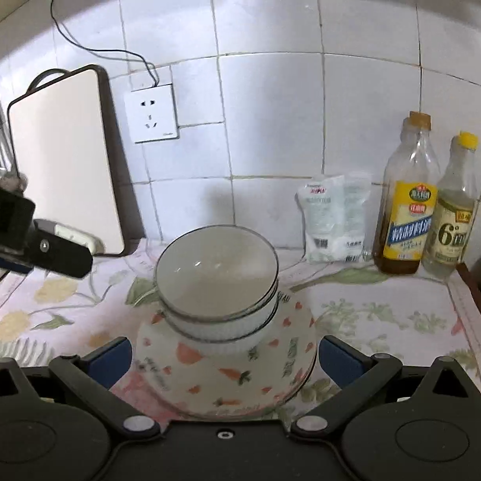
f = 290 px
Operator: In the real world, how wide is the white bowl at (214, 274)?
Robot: about 12.1 cm
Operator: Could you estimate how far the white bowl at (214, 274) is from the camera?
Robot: about 30.2 cm
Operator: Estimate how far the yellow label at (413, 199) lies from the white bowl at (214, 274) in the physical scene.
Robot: about 31.1 cm
